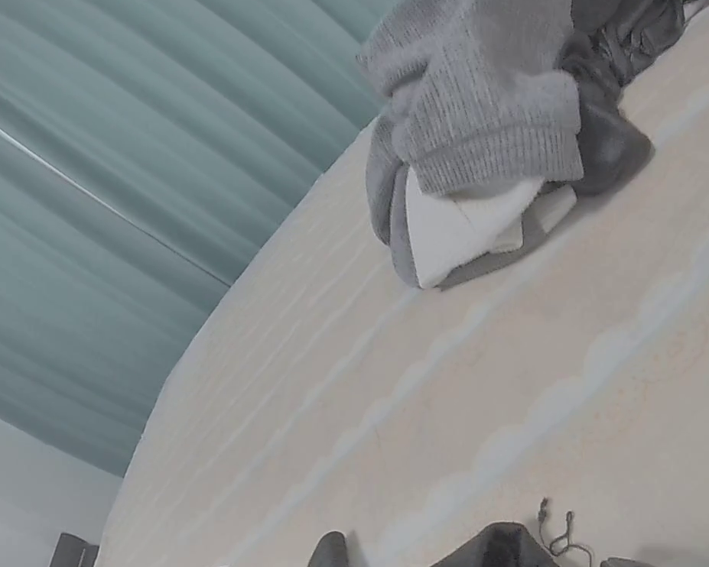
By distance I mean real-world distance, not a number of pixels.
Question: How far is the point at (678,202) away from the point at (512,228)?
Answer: about 3.2 in

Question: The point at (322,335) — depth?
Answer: about 14.4 in

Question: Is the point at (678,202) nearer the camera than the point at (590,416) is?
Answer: no

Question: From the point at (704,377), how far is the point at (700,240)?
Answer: about 2.4 in

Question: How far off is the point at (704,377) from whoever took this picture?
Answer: about 3.6 in

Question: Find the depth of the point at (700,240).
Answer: about 4.8 in

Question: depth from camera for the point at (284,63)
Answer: about 50.8 in

